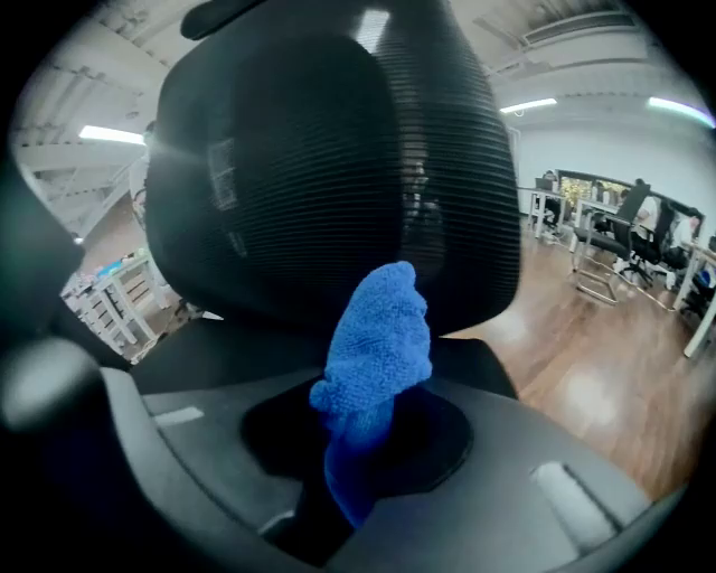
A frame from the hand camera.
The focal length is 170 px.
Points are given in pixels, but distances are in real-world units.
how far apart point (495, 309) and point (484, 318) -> 0.6 inches.
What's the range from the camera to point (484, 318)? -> 5.8 inches.
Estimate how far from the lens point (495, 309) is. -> 5.3 inches.
